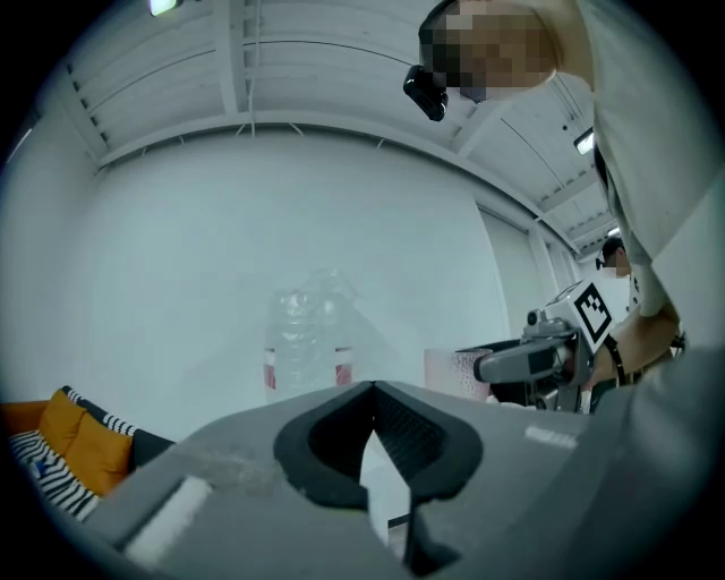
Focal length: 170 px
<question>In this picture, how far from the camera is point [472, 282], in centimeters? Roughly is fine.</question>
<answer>107 cm</answer>
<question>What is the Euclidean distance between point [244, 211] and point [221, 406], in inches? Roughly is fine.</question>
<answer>39 in</answer>
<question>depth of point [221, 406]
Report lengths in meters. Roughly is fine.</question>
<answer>0.55 m</answer>
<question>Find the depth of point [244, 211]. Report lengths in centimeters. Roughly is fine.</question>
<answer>77 cm</answer>
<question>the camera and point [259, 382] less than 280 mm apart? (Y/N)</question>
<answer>N</answer>
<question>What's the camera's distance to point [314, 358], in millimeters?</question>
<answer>393 mm</answer>
